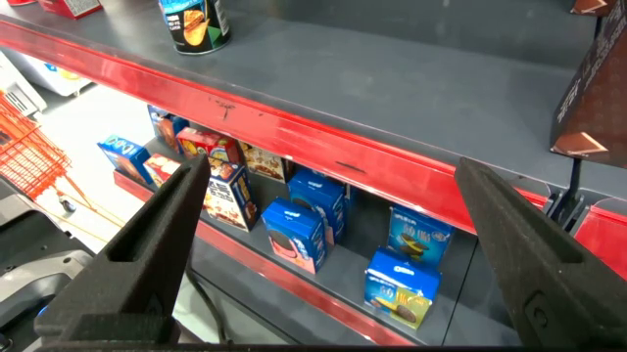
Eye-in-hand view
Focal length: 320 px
Prompt: dist pixel column 459, row 126 to pixel column 574, row 182, in mm? Roughly is fine.
Response: 79mm.

Prompt: What distance separates pixel column 494, row 92 from the camera, in mm? Roughly is fine.
Response: 263mm.

Prompt: What depth does the camera see pixel column 329, row 271 at, in mm? Roughly is fine.
Response: 591mm.

Prompt: Can you tell how far pixel column 459, row 126 is from the camera, in mm? Roughly is fine.
Response: 239mm.

Prompt: How far back from the lens is pixel column 574, row 139, in mm? Roughly is fine.
Response: 196mm.

